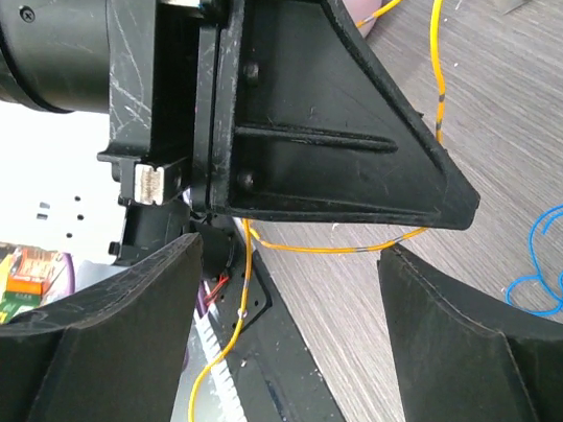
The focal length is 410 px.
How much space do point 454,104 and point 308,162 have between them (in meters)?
0.296

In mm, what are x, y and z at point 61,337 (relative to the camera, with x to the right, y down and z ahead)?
(-33, 19, 63)

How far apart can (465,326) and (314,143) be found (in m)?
0.063

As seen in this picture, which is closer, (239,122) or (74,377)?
(74,377)

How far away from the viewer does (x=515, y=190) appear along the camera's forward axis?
0.311 metres

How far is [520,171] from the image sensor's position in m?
0.312

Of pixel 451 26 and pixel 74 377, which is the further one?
pixel 451 26

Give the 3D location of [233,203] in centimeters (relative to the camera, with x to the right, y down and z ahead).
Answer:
(-1.3, -0.2, 11.4)

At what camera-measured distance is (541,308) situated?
28.1 cm

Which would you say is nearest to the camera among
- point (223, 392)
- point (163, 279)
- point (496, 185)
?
point (163, 279)

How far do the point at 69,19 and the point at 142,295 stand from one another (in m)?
0.068

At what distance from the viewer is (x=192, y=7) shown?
0.295 feet

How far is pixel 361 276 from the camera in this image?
38.2cm

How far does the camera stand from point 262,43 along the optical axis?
111 mm

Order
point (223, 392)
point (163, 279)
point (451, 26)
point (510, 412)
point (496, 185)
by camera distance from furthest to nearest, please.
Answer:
1. point (223, 392)
2. point (451, 26)
3. point (496, 185)
4. point (163, 279)
5. point (510, 412)

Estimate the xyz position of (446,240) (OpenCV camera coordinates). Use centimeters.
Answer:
(13.8, 2.5, 33.7)

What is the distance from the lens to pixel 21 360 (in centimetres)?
5.4

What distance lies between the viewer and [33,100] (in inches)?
4.67

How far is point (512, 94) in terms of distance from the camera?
331 mm

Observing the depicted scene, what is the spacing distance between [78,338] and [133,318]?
22 millimetres

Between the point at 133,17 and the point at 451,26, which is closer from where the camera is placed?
the point at 133,17

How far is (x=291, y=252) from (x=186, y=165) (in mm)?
344

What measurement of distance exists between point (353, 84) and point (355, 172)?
0.026 meters
